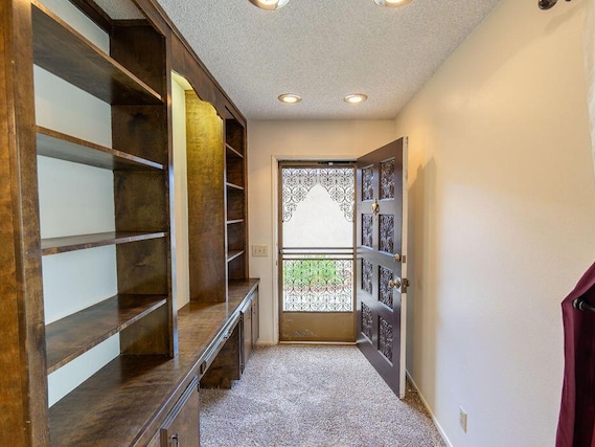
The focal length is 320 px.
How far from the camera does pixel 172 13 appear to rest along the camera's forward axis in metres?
1.54

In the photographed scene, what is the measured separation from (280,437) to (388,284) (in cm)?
138

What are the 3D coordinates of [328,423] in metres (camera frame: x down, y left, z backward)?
(1.40, -0.22, -2.25)

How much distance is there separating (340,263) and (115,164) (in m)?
2.61

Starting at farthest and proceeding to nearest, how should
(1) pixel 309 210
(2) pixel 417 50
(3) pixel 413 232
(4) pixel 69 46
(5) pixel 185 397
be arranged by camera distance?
(1) pixel 309 210
(3) pixel 413 232
(2) pixel 417 50
(5) pixel 185 397
(4) pixel 69 46

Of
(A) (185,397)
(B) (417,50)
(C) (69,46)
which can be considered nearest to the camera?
(C) (69,46)

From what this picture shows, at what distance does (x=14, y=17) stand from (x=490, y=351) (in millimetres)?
2025

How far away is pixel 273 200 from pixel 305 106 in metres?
1.01

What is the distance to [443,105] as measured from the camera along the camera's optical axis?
78.6 inches

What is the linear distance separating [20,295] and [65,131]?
0.74 meters

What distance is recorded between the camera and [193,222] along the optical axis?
103 inches

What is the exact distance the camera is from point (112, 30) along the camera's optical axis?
4.91ft

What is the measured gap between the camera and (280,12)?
152 centimetres

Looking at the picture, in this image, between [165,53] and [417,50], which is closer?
[165,53]

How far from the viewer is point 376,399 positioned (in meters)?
2.50

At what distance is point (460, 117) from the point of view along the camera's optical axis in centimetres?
178

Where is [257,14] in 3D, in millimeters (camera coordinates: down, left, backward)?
(-995, 186, -1543)

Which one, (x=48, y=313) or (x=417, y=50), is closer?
(x=48, y=313)

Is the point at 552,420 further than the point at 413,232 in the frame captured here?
No

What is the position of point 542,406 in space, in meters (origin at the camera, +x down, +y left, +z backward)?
(0.69, -0.92, -1.17)

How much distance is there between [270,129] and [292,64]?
1.34 m

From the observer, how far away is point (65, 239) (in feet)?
3.81

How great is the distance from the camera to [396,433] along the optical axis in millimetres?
2110
